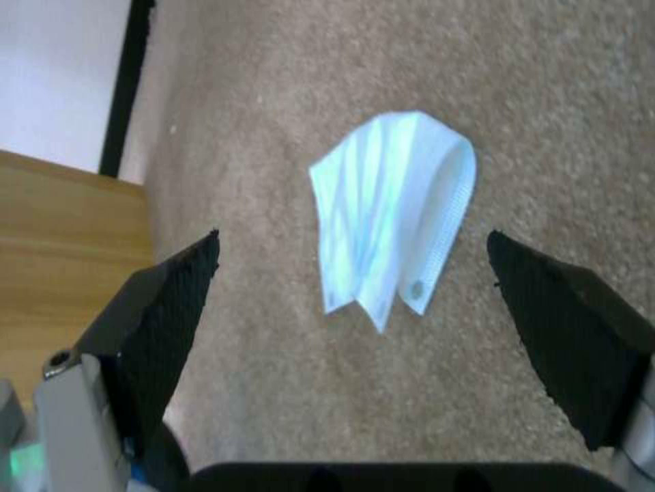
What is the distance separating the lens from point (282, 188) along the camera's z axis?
320 mm

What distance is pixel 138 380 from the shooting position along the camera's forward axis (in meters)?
0.076

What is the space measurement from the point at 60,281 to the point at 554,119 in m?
0.618

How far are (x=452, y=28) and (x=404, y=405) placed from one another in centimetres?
17.2

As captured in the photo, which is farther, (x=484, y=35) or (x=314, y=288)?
(x=314, y=288)

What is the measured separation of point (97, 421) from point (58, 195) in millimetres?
698

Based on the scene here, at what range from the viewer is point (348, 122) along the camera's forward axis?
0.260 meters

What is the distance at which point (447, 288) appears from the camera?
0.188 meters

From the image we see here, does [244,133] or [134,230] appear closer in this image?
[244,133]

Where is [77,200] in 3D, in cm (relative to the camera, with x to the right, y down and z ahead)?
(-46.6, -6.1, 60.8)

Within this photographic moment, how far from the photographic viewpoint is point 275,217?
32.4 centimetres

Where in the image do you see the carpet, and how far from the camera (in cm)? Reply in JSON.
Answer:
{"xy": [396, 211], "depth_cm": 20.5}

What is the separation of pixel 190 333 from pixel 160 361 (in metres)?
0.016

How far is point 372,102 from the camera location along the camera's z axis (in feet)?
0.796

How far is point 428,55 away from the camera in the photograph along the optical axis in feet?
0.686

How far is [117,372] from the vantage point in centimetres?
7.1

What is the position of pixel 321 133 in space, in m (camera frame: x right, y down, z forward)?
(-0.007, -0.071, 0.284)

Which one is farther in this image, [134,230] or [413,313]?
[134,230]
